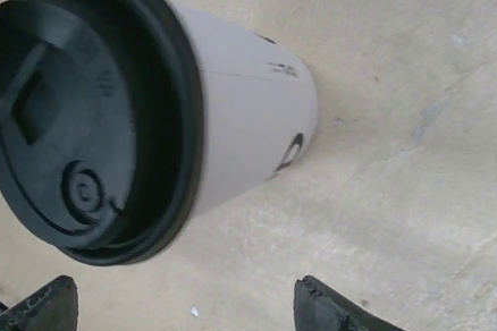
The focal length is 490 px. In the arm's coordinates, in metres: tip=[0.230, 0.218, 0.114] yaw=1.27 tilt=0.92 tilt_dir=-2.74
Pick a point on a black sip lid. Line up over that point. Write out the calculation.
Black sip lid: pixel (86, 84)
Going straight down, the gripper lands at: (334, 225)
Offset right in the image: about -0.012 m
Offset up in the image: about 0.058 m
Image right, in the arm's axes = (cos(yaw), sin(yaw)) = (cos(1.27), sin(1.27)) = (0.296, 0.955)
Image up, in the arm's axes = (-sin(yaw), cos(yaw)) = (-0.955, 0.296)
Move = offset right * image right + offset up * image up = -0.012 * (0.296, 0.955) + 0.058 * (-0.955, 0.296) = (-0.059, 0.006) m
Goal = tip + move = (0.230, 0.218) + (-0.059, 0.006) = (0.171, 0.224) m
Distance to move = sqrt((-0.059)^2 + 0.006^2) = 0.059 m
Lined up already (within 0.02 m)? 0.059 >= 0.02, so no
